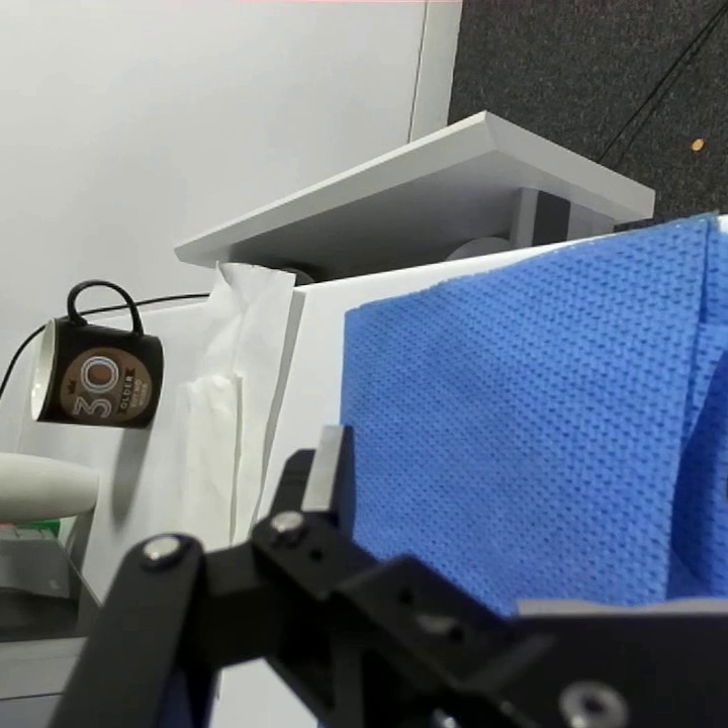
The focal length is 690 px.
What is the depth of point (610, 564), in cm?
18.1
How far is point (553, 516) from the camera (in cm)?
20.4
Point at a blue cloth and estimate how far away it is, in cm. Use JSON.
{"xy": [550, 380], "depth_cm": 21.5}
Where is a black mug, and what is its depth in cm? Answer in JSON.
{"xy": [96, 380], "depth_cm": 57.4}
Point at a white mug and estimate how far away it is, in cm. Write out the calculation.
Position in the image: (37, 488)
Edge pixels: (37, 520), (43, 457)
Apparent size = √((43 - 37)² + (520 - 457)²) = 63 px
Actual size ≈ 6.3 cm
Depth = focal length · actual size / apparent size = 690 · 6.3 / 63 = 69.0 cm
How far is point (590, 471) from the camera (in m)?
0.193
